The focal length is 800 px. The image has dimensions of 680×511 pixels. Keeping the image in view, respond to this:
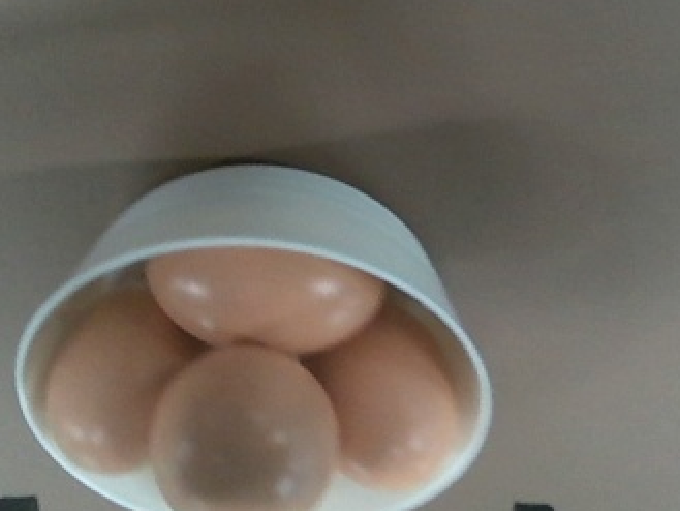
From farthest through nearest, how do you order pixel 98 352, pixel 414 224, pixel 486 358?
pixel 486 358 → pixel 414 224 → pixel 98 352

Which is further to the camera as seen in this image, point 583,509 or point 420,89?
point 583,509

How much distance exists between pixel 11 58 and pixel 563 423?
21.1 cm

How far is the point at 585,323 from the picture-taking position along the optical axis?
0.25 metres

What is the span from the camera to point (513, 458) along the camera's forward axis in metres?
0.30

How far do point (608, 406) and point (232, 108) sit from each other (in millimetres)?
168

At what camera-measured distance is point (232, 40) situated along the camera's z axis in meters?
0.19

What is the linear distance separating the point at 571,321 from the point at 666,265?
33 mm

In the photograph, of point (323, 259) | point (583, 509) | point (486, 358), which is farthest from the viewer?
point (583, 509)

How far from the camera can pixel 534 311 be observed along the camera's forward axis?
0.25 meters

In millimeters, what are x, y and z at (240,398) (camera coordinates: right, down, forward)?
(-22, 31, 175)

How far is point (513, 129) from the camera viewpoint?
202 mm

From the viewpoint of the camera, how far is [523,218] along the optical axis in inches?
8.71

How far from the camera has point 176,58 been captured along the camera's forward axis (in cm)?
18.9

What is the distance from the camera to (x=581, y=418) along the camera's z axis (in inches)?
11.07

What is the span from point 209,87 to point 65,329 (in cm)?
7.3

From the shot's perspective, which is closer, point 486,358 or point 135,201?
point 135,201

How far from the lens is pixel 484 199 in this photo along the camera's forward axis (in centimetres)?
21.7

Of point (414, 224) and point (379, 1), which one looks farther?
point (414, 224)

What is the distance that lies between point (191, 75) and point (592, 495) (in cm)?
22.6

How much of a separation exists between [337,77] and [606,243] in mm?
92

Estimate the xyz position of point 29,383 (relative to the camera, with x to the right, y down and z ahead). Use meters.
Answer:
(-0.078, 0.032, 0.203)

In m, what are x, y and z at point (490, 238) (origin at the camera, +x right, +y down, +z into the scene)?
(0.043, -0.005, 0.226)
